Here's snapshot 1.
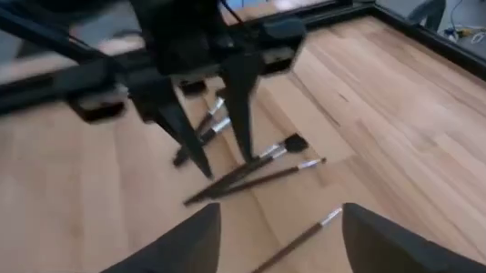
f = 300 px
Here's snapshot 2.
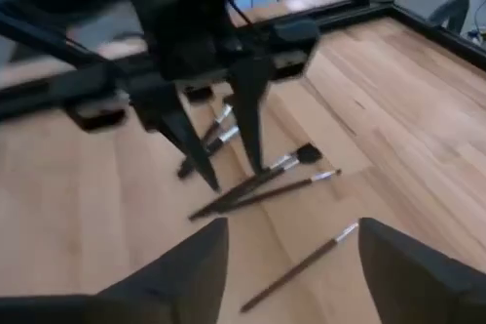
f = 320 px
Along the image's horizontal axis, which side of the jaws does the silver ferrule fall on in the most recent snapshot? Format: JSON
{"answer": "right"}
